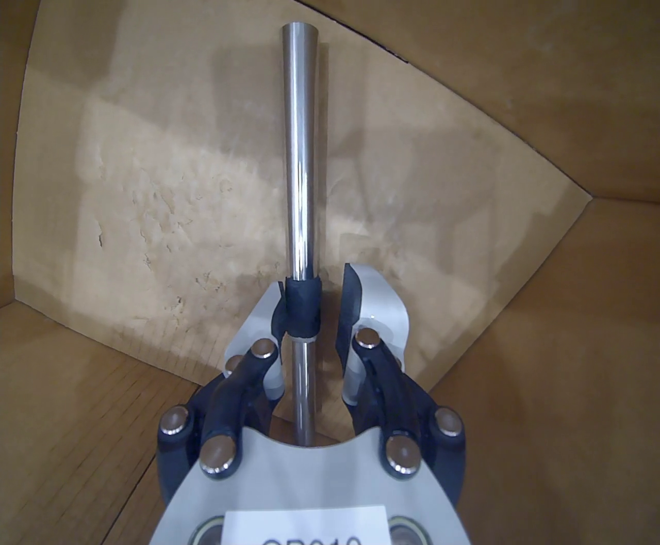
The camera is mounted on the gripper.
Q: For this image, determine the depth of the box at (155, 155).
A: around 4.8 inches
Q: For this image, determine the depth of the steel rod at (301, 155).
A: around 3.8 inches
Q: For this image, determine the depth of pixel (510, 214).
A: around 4.9 inches
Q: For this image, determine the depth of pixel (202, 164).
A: around 4.8 inches
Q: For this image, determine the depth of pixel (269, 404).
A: around 3.3 inches
